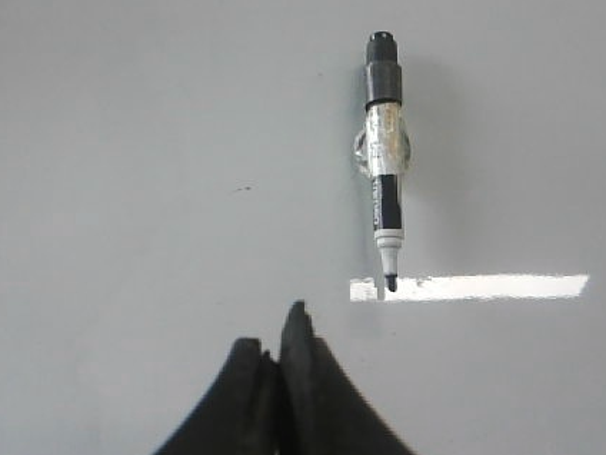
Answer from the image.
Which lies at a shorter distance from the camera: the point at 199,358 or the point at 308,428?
The point at 308,428
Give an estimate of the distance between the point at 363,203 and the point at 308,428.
28.4 cm
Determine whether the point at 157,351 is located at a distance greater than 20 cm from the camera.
Yes
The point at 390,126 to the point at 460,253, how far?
7.6 cm
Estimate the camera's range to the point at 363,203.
37.3 cm
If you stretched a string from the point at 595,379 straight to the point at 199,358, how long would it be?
19.9 cm
